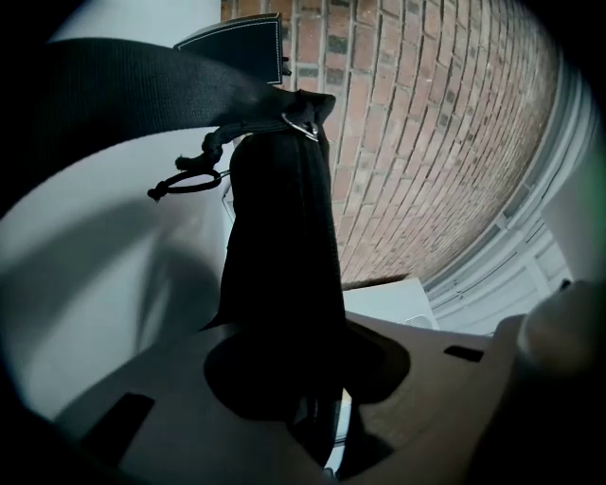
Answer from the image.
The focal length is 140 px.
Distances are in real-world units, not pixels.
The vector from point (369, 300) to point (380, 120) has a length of 102.7 centimeters.
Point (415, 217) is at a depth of 56.3 centimeters.
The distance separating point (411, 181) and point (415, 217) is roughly 22.0 centimeters.
